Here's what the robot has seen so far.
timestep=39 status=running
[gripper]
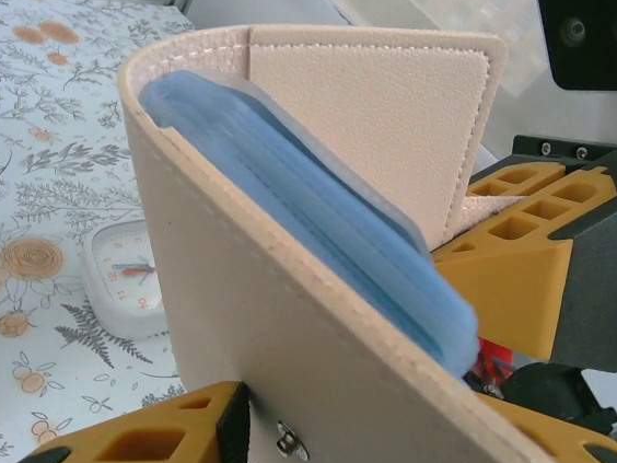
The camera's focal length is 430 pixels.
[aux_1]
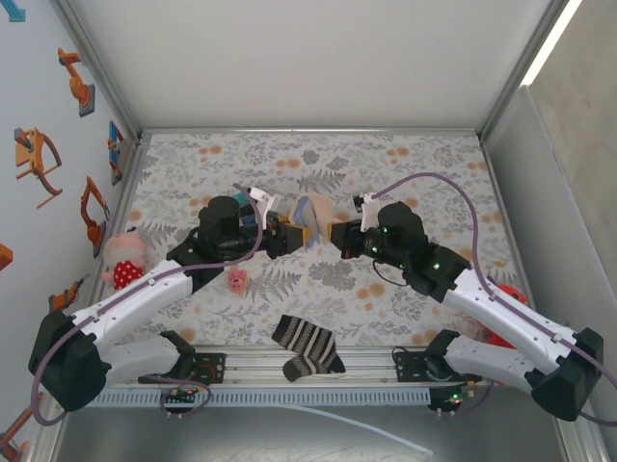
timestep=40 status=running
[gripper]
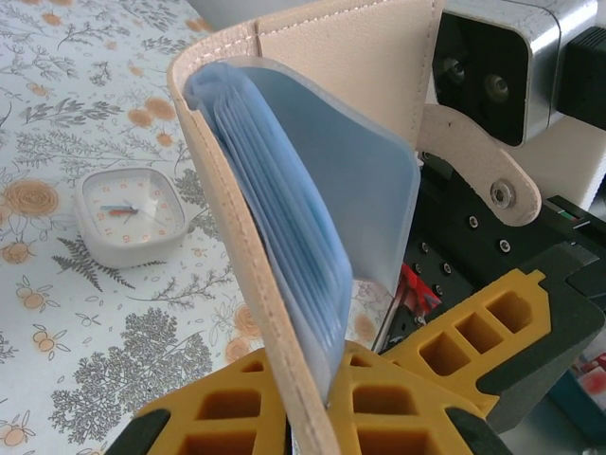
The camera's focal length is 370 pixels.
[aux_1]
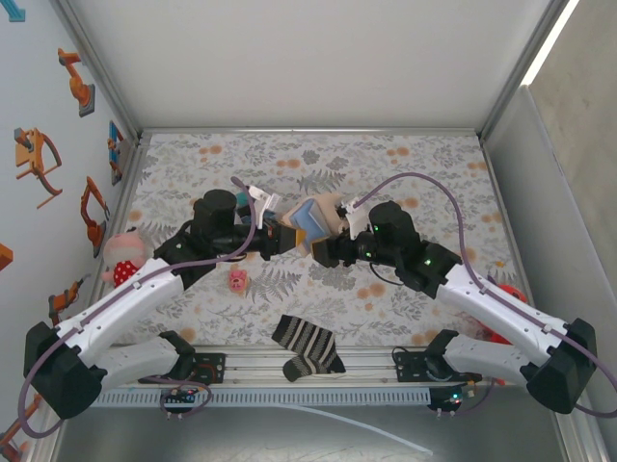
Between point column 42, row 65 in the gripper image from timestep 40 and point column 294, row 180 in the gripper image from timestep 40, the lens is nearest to point column 294, row 180 in the gripper image from timestep 40.
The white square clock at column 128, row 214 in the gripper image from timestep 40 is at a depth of thirty-four centimetres.
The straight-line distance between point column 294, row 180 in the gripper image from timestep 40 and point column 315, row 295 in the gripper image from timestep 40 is two centimetres.
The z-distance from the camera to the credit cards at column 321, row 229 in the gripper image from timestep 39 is eight centimetres.
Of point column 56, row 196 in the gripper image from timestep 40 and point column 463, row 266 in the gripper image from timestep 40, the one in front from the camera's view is point column 463, row 266 in the gripper image from timestep 40.
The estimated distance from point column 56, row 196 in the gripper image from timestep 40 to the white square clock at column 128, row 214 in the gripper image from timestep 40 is seven centimetres.
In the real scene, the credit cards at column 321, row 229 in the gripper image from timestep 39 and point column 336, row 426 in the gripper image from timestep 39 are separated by three centimetres, point to point.
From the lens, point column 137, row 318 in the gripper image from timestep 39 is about thirty-one centimetres away.
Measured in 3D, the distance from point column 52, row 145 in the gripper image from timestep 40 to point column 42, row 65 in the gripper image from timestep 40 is twelve centimetres.
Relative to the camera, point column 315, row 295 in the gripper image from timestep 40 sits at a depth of seven centimetres.
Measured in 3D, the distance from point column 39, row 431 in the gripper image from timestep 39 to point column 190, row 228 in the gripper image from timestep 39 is twenty-seven centimetres.
